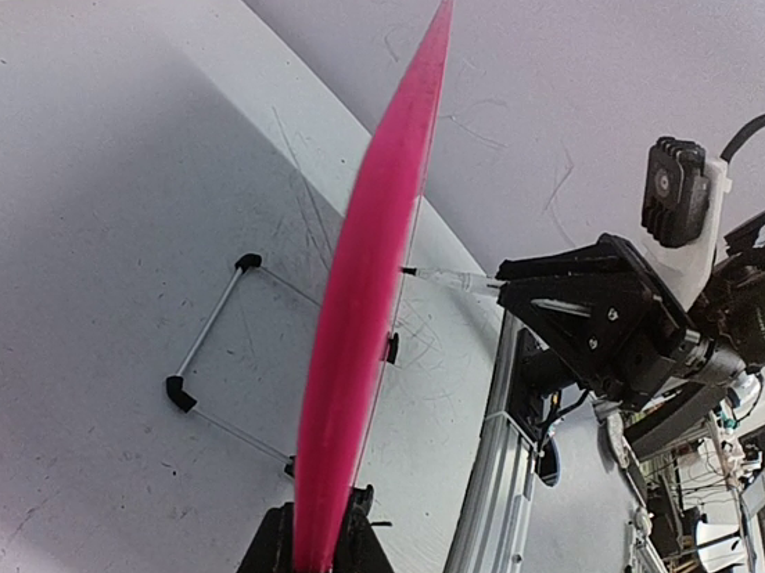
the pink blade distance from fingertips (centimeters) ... 7.5
